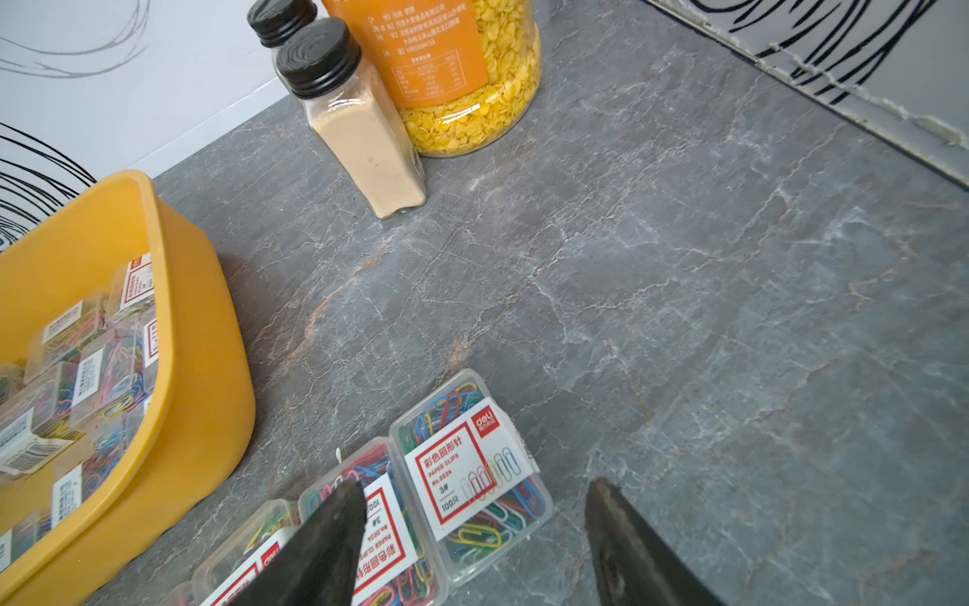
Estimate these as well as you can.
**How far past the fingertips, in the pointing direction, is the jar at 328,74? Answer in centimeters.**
Approx. 13.8 centimeters.

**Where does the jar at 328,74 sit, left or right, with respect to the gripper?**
Left.

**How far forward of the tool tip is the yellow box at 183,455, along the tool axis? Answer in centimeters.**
Approx. 5.3 centimeters.

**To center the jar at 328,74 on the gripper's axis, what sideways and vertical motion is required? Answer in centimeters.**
7.6 centimeters left; 10.7 centimeters up.

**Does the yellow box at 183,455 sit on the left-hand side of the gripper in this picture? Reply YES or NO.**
YES.

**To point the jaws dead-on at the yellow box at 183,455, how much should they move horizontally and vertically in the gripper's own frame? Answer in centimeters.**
14.3 centimeters left; 4.9 centimeters down.

